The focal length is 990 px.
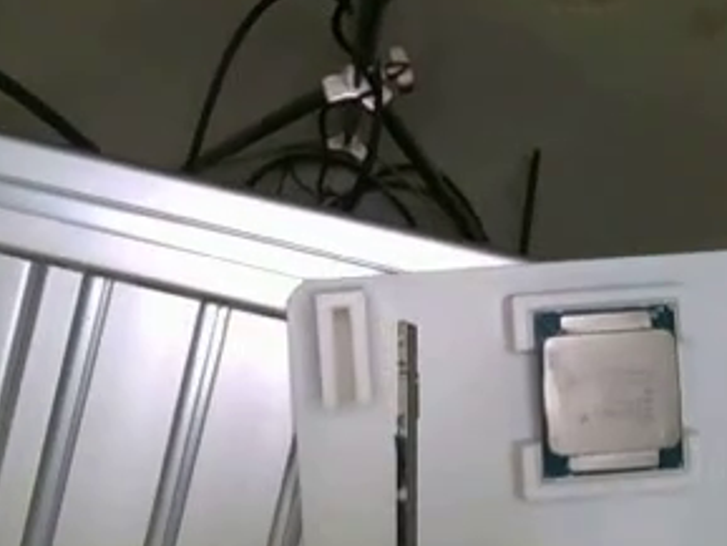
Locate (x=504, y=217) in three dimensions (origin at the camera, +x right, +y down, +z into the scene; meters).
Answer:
(0.170, -0.066, 1.205)

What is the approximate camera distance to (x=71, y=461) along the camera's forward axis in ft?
1.054

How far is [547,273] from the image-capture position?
12.76 inches

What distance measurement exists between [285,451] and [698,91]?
1.047 metres

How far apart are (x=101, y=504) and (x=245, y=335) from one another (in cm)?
7.3

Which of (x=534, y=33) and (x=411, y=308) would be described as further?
(x=534, y=33)

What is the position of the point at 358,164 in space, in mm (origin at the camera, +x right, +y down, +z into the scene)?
(-6, -124, 1153)

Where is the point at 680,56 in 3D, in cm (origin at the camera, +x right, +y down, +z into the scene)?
(39.0, -26.6, 123.5)

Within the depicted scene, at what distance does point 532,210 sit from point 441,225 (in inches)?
4.50

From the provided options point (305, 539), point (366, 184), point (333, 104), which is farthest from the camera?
point (366, 184)

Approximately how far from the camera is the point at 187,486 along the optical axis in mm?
323

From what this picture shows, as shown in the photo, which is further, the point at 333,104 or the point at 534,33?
the point at 534,33

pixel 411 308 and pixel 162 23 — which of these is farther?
pixel 162 23

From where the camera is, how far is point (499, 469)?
1.047 feet

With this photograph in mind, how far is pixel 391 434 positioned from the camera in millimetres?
319

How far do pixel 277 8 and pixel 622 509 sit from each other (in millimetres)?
992

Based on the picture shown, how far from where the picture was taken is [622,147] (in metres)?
1.222

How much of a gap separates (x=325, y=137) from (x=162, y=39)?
0.242 m

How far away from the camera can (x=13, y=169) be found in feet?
1.065

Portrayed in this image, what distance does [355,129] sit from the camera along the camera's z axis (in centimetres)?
111.9

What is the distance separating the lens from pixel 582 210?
121.2 cm

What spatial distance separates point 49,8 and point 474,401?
1.030 meters

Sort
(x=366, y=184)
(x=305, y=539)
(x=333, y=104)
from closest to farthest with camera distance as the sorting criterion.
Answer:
(x=305, y=539) < (x=333, y=104) < (x=366, y=184)
